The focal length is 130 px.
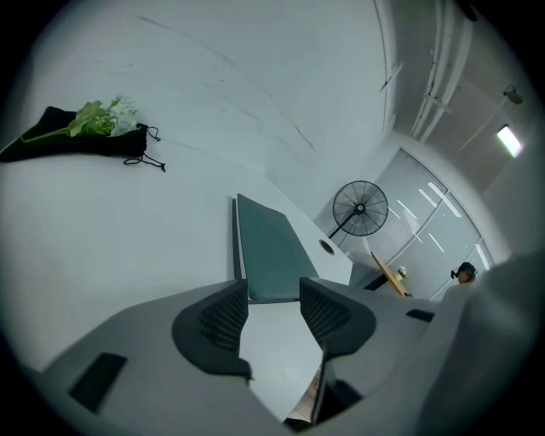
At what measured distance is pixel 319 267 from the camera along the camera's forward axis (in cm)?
27.3

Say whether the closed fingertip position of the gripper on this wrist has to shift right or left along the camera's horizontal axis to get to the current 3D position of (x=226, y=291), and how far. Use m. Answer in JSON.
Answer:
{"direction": "left", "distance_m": 0.036}

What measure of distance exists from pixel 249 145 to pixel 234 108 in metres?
0.166

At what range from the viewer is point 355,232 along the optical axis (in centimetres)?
171.4

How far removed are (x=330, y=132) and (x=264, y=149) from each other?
0.538 m

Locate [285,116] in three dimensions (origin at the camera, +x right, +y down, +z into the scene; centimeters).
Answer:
(5.9, -46.9, 49.1)

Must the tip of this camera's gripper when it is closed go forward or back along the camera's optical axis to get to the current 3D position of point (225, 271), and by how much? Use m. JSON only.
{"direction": "forward", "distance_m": 0.032}

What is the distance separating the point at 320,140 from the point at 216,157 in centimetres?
67.1

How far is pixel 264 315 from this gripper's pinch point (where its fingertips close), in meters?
0.060

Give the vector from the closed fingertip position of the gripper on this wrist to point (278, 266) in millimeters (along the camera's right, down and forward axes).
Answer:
(0, 11, 62)

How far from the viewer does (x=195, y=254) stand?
0.134 m

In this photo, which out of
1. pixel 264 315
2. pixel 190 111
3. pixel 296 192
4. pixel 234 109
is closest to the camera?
pixel 264 315

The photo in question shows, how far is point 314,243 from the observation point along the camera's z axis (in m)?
0.367

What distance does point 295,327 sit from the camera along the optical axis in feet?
0.430

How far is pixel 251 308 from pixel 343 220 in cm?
200.1

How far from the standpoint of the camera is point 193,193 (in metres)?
0.213

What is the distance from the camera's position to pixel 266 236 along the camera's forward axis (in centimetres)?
21.2

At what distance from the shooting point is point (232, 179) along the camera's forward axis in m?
0.370

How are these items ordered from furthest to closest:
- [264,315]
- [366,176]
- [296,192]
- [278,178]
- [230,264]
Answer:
[366,176] → [296,192] → [278,178] → [230,264] → [264,315]

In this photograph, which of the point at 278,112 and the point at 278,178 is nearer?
the point at 278,112

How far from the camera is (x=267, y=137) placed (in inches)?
20.87

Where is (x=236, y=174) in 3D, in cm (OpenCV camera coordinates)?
(-12.7, -15.9, 42.8)

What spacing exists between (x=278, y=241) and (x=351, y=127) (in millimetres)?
1173

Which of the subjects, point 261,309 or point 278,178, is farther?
point 278,178

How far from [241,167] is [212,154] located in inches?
5.29

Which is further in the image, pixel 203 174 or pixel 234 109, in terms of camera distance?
pixel 234 109

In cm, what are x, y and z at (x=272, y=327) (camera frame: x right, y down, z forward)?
(0.0, 12.0, 11.8)
